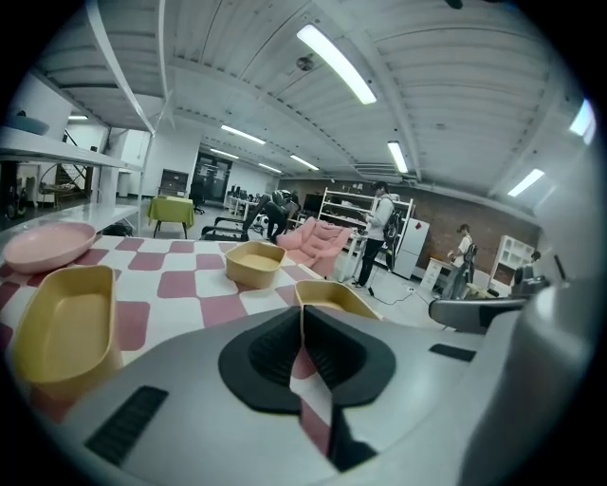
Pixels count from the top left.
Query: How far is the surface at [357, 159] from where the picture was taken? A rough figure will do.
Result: 398 cm
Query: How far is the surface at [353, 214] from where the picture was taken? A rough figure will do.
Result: 471 cm
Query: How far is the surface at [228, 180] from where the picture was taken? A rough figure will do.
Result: 491 cm
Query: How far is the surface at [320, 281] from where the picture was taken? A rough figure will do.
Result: 27 cm
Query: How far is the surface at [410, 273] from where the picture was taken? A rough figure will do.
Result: 310 cm
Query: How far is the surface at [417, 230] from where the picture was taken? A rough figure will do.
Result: 303 cm
